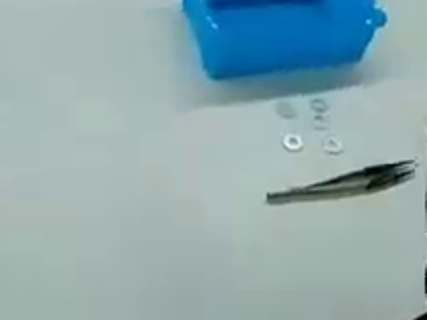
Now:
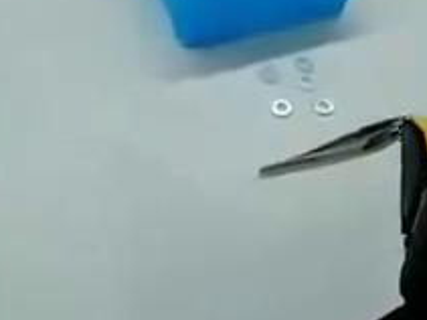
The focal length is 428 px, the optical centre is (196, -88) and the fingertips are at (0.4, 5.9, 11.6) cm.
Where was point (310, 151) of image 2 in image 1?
[316, 184]
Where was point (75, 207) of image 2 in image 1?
[89, 217]
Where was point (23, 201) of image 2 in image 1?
[38, 209]
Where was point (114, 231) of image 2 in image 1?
[124, 242]
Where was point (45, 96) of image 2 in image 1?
[71, 112]
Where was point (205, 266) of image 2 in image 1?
[206, 281]
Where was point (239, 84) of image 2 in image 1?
[256, 116]
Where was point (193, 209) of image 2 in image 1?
[201, 228]
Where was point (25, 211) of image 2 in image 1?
[39, 219]
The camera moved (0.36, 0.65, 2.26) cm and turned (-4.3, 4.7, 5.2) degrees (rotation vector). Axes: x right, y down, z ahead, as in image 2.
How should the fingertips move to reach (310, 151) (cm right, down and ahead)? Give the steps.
Same point in image 1: (316, 184)
Lens distortion: too large to triangulate
Estimated depth: about 24.1 cm
Right of the camera: about 7.4 cm
Down from the camera: about 15.6 cm
Offset = (right, down, depth) - fingertips = (7.4, 15.6, 24.1) - (0.4, 5.9, 11.6) = (7.0, 9.7, 12.5) cm
Between the fingers? no
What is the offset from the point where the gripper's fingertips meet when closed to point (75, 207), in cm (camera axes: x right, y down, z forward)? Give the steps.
Same point in image 1: (89, 217)
Lens distortion: too large to triangulate
Estimated depth: about 19.3 cm
Right of the camera: about -6.8 cm
Down from the camera: about 16.7 cm
Offset = (right, down, depth) - fingertips = (-6.8, 16.7, 19.3) - (0.4, 5.9, 11.6) = (-7.2, 10.8, 7.7) cm
Between the fingers? no
